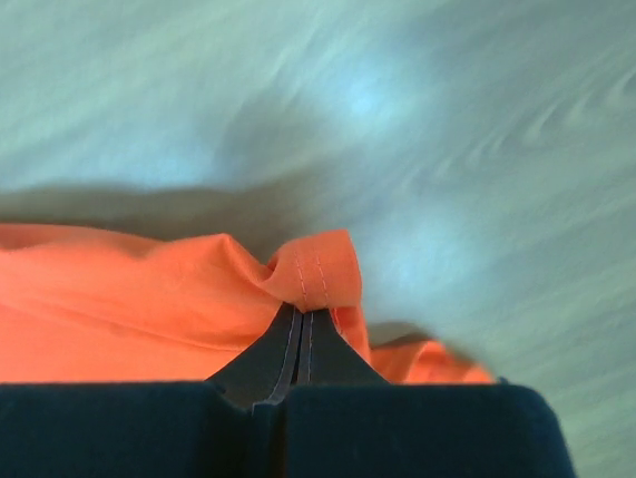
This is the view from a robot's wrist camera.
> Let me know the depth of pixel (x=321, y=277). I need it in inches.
5.0 inches.
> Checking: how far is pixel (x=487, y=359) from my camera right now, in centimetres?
25.4 centimetres.
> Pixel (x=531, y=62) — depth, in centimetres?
21.7 centimetres.
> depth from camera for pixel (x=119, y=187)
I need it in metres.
0.224 metres.
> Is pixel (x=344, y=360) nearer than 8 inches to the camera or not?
Yes.
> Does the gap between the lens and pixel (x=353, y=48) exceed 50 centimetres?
No.
